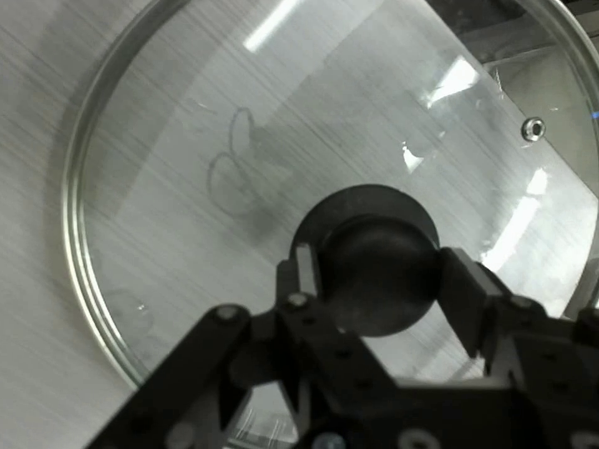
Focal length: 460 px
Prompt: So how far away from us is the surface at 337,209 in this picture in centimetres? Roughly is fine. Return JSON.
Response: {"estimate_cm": 17}

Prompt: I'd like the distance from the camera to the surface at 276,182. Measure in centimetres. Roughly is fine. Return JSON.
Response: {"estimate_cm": 23}

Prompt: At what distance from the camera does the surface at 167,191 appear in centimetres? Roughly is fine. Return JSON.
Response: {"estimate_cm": 22}

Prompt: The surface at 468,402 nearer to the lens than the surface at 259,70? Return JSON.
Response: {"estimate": true}

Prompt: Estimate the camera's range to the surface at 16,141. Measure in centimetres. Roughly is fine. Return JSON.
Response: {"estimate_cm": 21}

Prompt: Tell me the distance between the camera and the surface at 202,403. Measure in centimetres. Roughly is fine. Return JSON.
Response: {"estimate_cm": 9}

